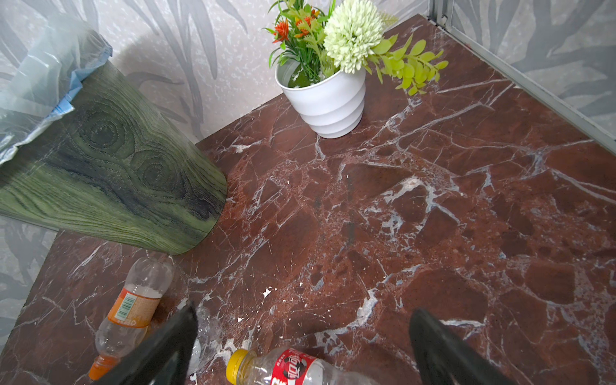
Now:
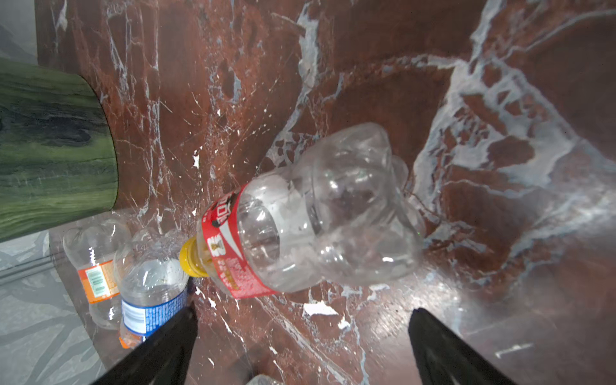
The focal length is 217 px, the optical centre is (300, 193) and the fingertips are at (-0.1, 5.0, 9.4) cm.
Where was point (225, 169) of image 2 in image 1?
[282, 316]
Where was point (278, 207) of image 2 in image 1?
out of view
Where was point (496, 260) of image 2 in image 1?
out of view
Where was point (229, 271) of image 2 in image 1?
out of view
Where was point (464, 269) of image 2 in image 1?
out of view
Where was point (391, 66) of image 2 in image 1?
[402, 355]
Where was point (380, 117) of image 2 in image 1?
[386, 373]
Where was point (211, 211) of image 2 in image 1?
[284, 363]
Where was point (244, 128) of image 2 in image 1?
[310, 306]
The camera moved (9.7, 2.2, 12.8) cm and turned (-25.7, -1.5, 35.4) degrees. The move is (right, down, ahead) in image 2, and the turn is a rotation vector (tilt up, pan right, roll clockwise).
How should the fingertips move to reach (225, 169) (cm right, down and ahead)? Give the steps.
Match in image 1: (282, 316)
Lens distortion: small
Corrected for the turn = (282, 316) rotated by (25.7, 1.5, -35.4) degrees = (327, 201)
Disparity in x = 327 - 225 = 102 px
Pixels from centre = 327 - 300 = 27 px
Depth = (focal length · move right - pixels from centre · move ahead) / disparity = (217 · 9.7 - 27 · 12.8) / 102 = (2104.9 - 345.6) / 102 = 1759.3 / 102 = 17.2 cm
Right of the camera = (x - centre x) · depth / focal length = (225 - 300) · 17.2 / 217 = -5.9 cm
Down from the camera = (y - centre y) · depth / focal length = (169 - 193) · 17.2 / 217 = -1.9 cm
From the fingertips = (right, down, depth) - fingertips = (-5.9, -1.9, 17.2) - (-0.1, 5.0, 9.4) = (-5.8, -6.9, 7.8) cm
Between the fingers? no
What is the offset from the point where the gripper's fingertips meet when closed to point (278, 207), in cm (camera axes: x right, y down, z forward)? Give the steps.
Match in image 1: out of view, so can't triangulate
Depth by eye ≈ 9.5 cm
Right of the camera = (x - centre x) · depth / focal length = (278 - 300) · 9.5 / 217 = -1.0 cm
Down from the camera = (y - centre y) · depth / focal length = (207 - 193) · 9.5 / 217 = 0.6 cm
From the fingertips = (right, down, depth) - fingertips = (-1.0, 0.6, 9.5) - (-0.1, 5.0, 9.4) = (-0.9, -4.4, 0.1) cm
Between the fingers? no
